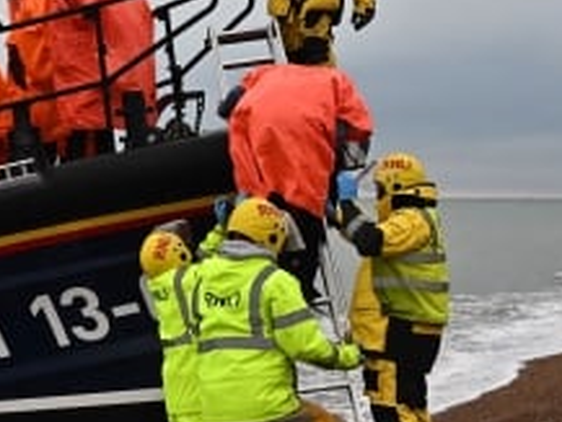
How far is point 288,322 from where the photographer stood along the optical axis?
3.83m

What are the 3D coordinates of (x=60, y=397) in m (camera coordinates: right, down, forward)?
(-1.11, 0.94, 5.55)

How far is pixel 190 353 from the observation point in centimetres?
436

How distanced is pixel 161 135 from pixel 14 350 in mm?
1315

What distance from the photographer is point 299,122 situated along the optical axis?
440cm

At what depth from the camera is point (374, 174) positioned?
181 inches

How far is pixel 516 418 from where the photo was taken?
26.4 ft

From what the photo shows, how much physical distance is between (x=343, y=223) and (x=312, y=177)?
0.23 meters

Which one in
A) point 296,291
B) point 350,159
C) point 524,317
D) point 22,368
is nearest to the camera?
point 296,291

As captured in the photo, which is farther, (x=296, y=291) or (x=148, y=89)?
(x=148, y=89)

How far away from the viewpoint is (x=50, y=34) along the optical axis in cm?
571

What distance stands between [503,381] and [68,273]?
257 inches

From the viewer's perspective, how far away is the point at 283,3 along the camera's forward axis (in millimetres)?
5562

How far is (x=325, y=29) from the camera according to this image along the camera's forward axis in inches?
217

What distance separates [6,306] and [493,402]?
5.18 metres

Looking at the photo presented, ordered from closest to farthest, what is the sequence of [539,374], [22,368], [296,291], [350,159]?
[296,291], [350,159], [22,368], [539,374]

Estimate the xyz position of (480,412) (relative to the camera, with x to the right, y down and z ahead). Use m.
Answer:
(1.62, 1.64, 8.93)

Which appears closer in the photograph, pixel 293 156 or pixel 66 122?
pixel 293 156

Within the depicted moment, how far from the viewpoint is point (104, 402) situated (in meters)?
5.54

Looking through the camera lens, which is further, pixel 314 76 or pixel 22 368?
pixel 22 368

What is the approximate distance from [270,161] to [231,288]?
0.74 metres

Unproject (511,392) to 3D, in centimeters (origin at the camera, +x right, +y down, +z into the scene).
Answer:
(206, 162, 983)

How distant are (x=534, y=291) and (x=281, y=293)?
65.6 ft
